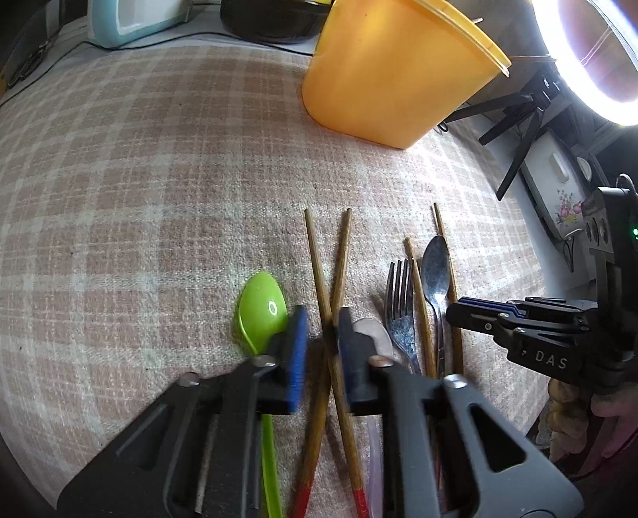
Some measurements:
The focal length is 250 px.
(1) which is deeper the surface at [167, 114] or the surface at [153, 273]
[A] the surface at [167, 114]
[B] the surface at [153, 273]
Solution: [A]
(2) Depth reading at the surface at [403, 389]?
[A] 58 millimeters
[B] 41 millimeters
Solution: [A]
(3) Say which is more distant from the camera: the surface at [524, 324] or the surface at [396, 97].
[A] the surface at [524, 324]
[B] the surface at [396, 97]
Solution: [B]
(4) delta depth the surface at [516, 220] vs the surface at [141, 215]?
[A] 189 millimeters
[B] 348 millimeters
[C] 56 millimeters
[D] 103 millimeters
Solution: [A]
